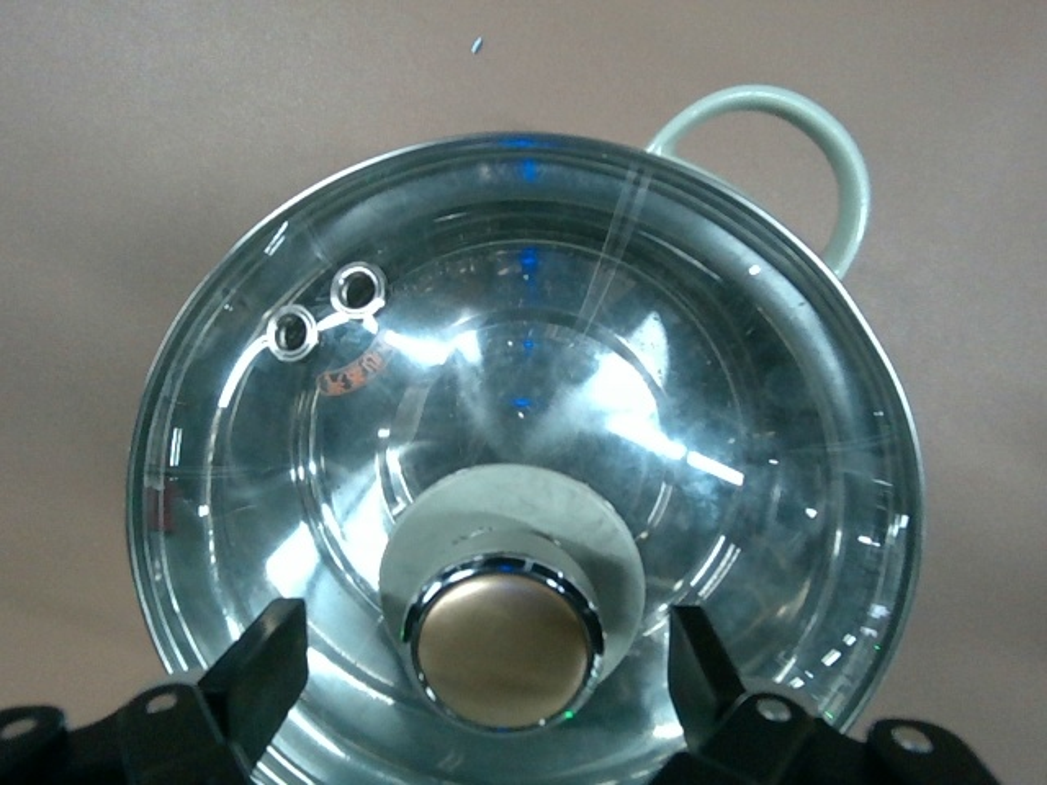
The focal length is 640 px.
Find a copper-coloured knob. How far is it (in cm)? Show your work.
Pixel: (503, 643)
Edge pixels: (434, 597), (570, 702)
Size in pixels = sqrt((570 - 434)^2 + (702 - 597)^2) = 172 px
Physical size: about 3.6 cm
Distance = focal length * physical size / size in pixels = 640 * 3.6 / 172 = 13.4 cm
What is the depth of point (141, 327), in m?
0.32
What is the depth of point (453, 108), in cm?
29.7
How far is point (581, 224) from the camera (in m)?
0.18
